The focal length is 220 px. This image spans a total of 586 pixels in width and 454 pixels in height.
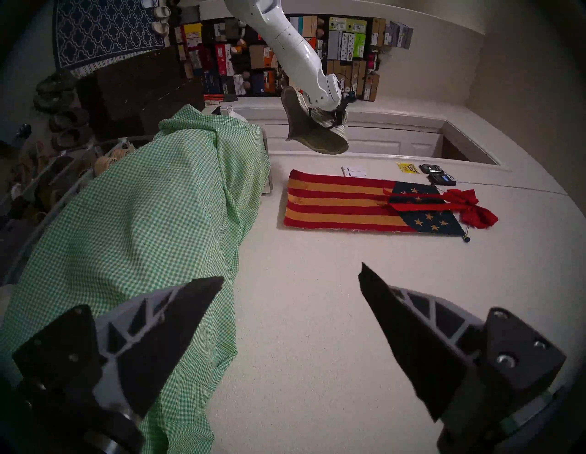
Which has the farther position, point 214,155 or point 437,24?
point 437,24

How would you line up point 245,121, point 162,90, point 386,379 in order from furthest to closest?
point 162,90 → point 245,121 → point 386,379

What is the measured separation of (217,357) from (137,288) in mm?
267

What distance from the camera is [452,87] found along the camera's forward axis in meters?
2.124

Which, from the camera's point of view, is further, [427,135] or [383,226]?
[427,135]

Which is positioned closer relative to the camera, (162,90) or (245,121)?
(245,121)

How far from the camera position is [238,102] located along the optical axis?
1.964 meters

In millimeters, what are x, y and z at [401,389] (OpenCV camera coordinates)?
(261, 392, 452)

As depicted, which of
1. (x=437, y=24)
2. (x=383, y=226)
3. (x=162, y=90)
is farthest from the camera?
(x=437, y=24)

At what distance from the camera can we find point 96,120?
101.8 cm

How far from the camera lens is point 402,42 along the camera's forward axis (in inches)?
66.27

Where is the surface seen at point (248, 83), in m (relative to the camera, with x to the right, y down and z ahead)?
(-0.384, -1.308, 1.991)

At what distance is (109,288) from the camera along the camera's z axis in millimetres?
249

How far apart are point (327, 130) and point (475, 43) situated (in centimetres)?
263.6

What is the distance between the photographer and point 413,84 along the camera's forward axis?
2111 millimetres

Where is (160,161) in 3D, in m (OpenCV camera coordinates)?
(-0.241, -0.112, 0.396)

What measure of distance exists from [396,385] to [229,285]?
17.85 inches

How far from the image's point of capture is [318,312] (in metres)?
0.600

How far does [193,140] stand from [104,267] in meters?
0.296

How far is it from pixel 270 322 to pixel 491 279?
0.754m

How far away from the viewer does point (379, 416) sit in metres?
0.411

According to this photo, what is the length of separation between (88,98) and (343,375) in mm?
1615

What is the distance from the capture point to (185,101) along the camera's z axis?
1497 mm
